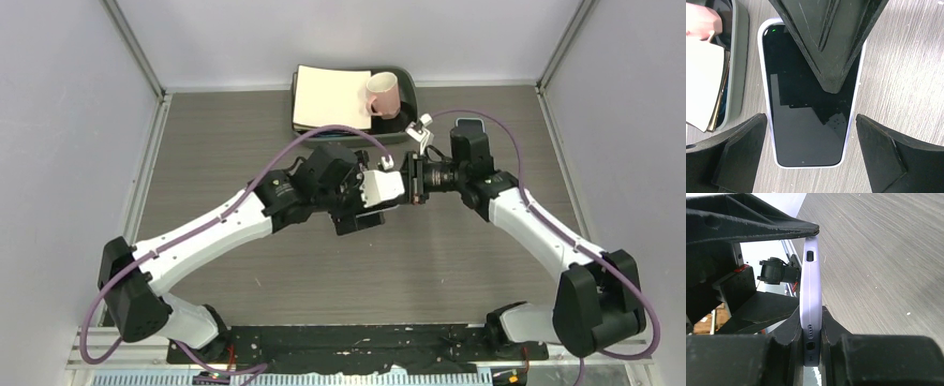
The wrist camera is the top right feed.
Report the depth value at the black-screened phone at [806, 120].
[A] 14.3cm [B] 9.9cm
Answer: [A] 14.3cm
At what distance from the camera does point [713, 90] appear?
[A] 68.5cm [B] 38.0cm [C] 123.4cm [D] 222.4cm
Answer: [B] 38.0cm
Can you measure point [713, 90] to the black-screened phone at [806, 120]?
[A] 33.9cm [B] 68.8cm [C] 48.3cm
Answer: [A] 33.9cm
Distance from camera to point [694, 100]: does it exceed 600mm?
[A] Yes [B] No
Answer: [B] No
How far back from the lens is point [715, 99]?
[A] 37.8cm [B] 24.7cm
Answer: [A] 37.8cm
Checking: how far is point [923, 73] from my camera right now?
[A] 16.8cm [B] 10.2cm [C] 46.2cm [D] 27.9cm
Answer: [D] 27.9cm
